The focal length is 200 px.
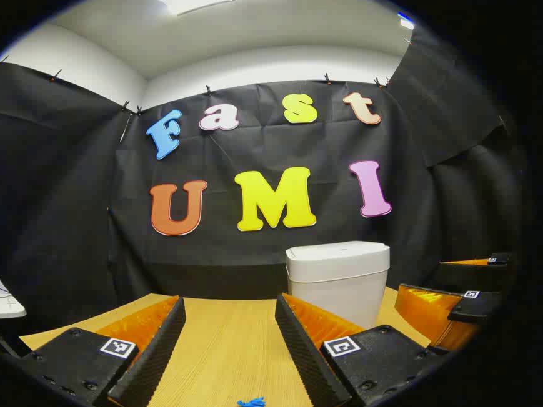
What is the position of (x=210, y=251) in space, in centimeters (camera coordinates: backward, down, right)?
(-76.8, 22.3, -24.4)

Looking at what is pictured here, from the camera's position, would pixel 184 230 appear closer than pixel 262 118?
Yes

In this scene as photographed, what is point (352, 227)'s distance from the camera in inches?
30.87

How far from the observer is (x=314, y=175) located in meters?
0.85

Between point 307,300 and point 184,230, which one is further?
point 184,230

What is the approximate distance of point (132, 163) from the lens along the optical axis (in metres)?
0.85

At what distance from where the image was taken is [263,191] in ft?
2.78

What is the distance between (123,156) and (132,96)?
884mm

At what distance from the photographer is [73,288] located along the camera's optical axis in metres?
0.44

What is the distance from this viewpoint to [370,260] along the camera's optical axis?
0.931ft

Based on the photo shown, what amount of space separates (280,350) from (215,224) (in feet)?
2.00

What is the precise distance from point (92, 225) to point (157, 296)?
0.48 metres

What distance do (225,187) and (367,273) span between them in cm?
71.1

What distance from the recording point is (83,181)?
24.02 inches

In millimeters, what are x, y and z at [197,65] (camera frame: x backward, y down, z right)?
(-1342, -1493, -595)

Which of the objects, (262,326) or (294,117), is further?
(294,117)

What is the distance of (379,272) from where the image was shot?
28.1 cm

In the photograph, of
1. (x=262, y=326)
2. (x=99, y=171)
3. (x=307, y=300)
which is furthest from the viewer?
(x=99, y=171)

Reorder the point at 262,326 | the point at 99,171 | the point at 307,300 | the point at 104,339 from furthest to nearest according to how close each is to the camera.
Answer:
the point at 99,171 > the point at 262,326 > the point at 307,300 > the point at 104,339

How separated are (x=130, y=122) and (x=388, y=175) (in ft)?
4.83

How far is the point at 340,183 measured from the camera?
32.62 inches

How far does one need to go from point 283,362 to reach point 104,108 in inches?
58.66

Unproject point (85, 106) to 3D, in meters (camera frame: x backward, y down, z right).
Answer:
(-0.590, -0.641, -0.946)
